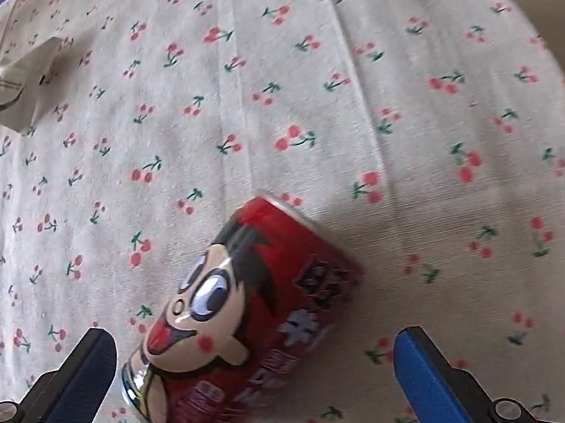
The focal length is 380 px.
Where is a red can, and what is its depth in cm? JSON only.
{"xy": [237, 330], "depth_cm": 11.1}
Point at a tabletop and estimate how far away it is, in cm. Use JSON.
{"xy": [315, 41], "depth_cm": 18.0}
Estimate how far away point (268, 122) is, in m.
0.178
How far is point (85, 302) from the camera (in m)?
0.190
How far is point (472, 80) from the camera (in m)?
0.153
